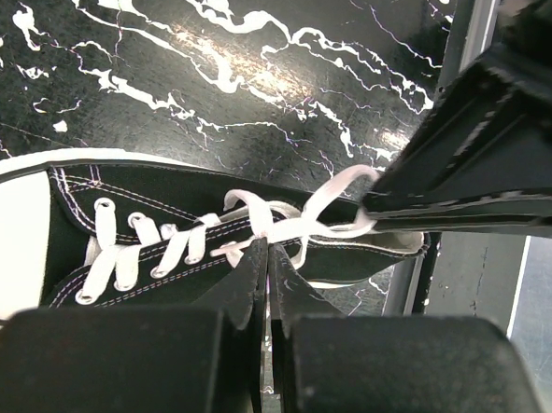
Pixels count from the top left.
Which is closer to the camera if you compare pixel x=513, y=164 and pixel x=56, y=167? Reply in plain English. Answer: In the comparison between pixel x=513, y=164 and pixel x=56, y=167, the closer to the camera is pixel x=513, y=164.
Give an estimate of the distance between pixel x=484, y=270 and pixel x=56, y=167. In inches, please. Reply in plain English. Answer: From pixel x=484, y=270 to pixel x=56, y=167 it is 14.1 inches.
As seen in the photo, which lies farther from the camera: pixel x=331, y=249 or pixel x=9, y=376? Reply in plain English. Answer: Between pixel x=331, y=249 and pixel x=9, y=376, the greater distance from the camera belongs to pixel x=331, y=249.
Tell me how far into the scene pixel x=484, y=270 sits, measured from the camera. In inches, please. Reply in plain English. Answer: Looking through the camera, pixel x=484, y=270 is about 13.6 inches away.
Give me the depth of pixel x=286, y=48. In inches, please. Reply in plain English. Answer: The camera sees pixel x=286, y=48 at a depth of 10.0 inches.
Along the viewing direction, how far away is pixel x=190, y=256 (inches)? Reply in plain English. Answer: The z-distance from the camera to pixel x=190, y=256 is 6.7 inches.
